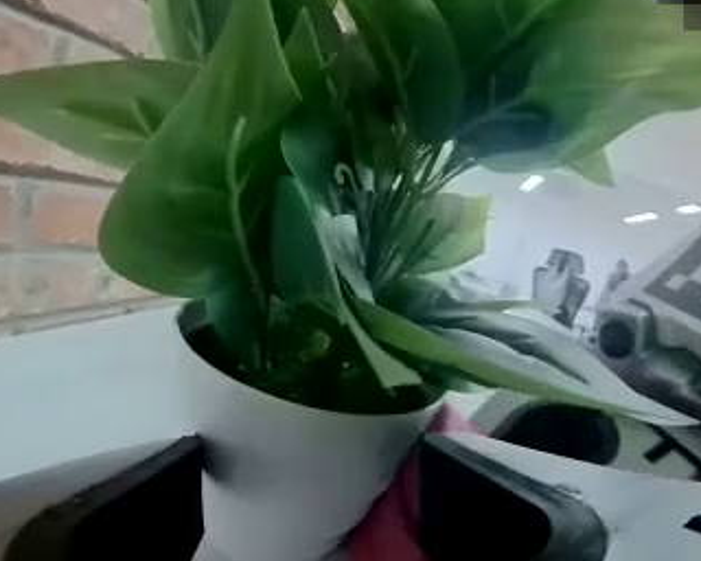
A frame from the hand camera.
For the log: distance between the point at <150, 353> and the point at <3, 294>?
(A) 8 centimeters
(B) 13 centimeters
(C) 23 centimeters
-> B
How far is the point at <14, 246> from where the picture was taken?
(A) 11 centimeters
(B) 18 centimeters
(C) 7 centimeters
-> B
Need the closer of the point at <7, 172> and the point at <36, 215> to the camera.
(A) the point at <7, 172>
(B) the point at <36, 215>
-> A
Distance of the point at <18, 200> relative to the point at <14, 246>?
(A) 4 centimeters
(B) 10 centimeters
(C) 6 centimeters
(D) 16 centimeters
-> A
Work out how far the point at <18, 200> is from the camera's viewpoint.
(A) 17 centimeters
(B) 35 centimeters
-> A
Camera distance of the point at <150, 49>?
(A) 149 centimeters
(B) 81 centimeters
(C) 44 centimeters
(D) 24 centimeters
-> D
